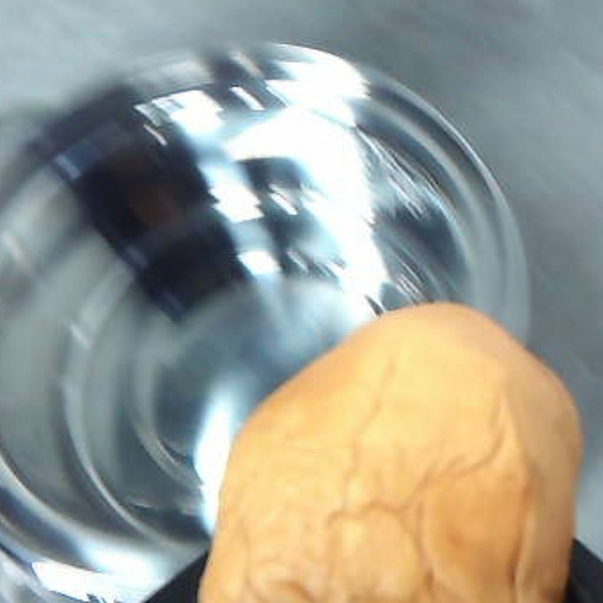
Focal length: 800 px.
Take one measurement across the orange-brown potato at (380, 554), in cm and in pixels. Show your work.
Physical size ≈ 4.5 cm
Edges: (211, 549), (567, 561)
Apparent size = √((567 − 211)² + (561 − 549)²) = 356 px
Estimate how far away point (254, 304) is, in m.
0.43
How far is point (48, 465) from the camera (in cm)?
34.2
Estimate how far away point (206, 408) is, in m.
0.41
